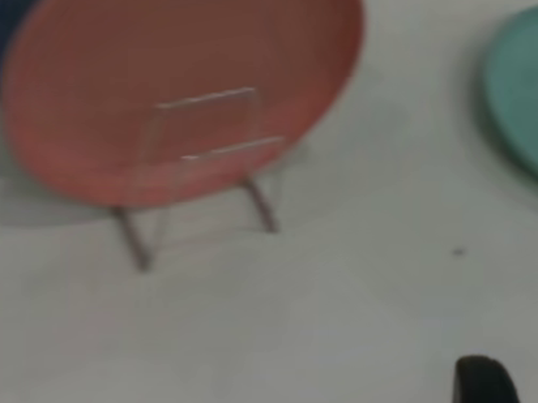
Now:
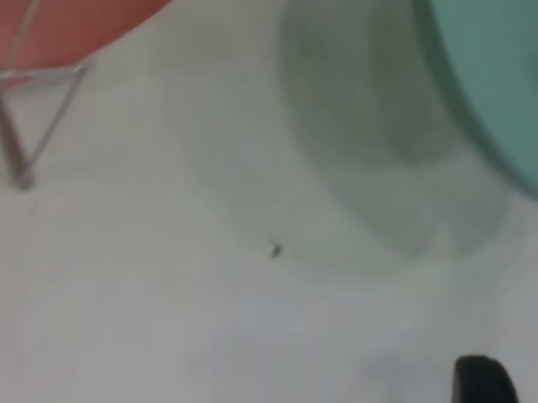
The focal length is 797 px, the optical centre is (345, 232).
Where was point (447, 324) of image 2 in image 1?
out of view
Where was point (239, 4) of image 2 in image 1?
[405, 86]
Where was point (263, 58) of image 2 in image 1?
[428, 118]
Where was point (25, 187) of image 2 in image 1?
[274, 232]
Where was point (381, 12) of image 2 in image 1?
[526, 63]
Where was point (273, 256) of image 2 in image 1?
[455, 257]
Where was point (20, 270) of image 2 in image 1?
[276, 284]
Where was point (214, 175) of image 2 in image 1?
[401, 206]
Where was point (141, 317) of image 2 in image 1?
[360, 307]
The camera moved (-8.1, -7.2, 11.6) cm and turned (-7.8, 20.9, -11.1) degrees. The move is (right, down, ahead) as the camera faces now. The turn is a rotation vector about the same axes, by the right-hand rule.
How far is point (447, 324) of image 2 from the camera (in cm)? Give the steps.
Same point in image 1: out of view, so can't triangulate
Depth by eye ≈ 46.7 cm
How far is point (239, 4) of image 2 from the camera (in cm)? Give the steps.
Same point in image 1: (405, 86)
Lens distortion: small
Without the rotation = (405, 86) rotated by (7.8, -20.9, 11.1) degrees = (147, -51)
Shift in x = 147 − 239 = -92 px
Pixels from centre = 147 − 345 = -198 px
Depth = (focal length × move right − pixels from centre × move ahead) ÷ shift = (797 × (-8.1) − (-198) × 11.6) ÷ (-92) = (-6455.7 − (-2296.8)) ÷ (-92) = -4158.9 ÷ (-92) = 45.2 cm
